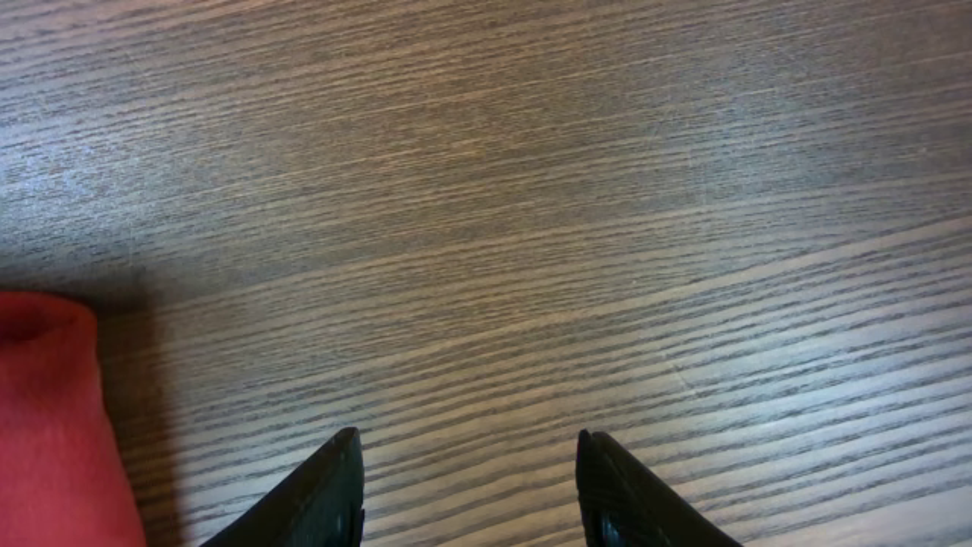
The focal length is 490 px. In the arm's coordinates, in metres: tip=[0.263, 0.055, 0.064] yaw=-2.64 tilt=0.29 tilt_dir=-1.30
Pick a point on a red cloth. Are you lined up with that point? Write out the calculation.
Red cloth: pixel (66, 491)
Spot straight below the gripper: (466, 341)
Offset right in the image ≈ -0.115 m
Offset up in the image ≈ -0.034 m
Image right, in the arm's axes = (cos(yaw), sin(yaw)) = (cos(-2.64), sin(-2.64)) = (-0.877, -0.481)
Image up, in the arm's axes = (-sin(yaw), cos(yaw)) = (0.481, -0.877)
Move = offset right × image right + offset up × image up = -0.115 × (-0.877, -0.481) + (-0.034) × (0.481, -0.877) = (0.085, 0.085) m
Target = tip + move = (0.263, 0.055) + (0.085, 0.085) = (0.348, 0.140) m
Length of the move = √(0.085² + 0.085²) = 0.120 m
Lined up (within 0.02 m)? 0.120 ≥ 0.02, so no
